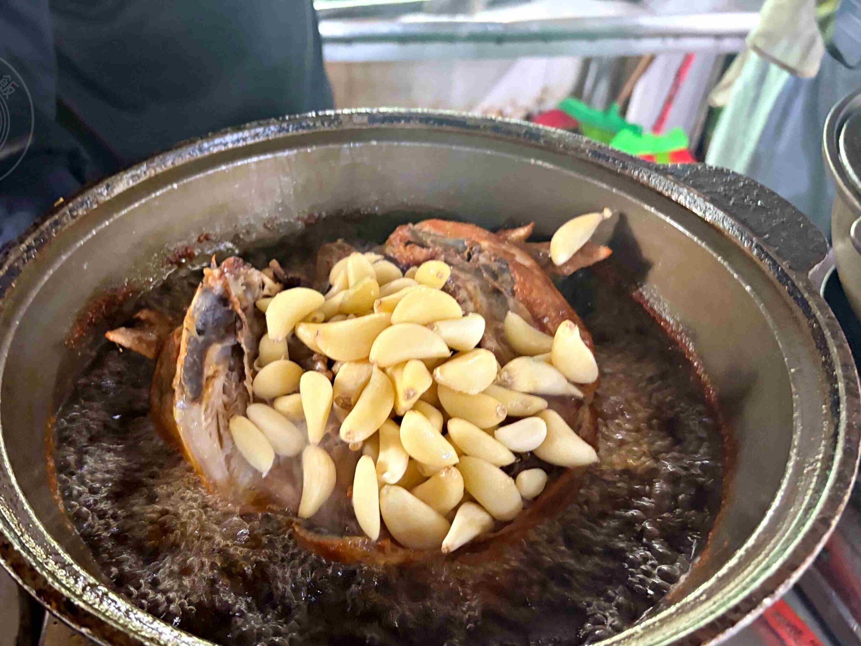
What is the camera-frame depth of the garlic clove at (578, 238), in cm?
39.3
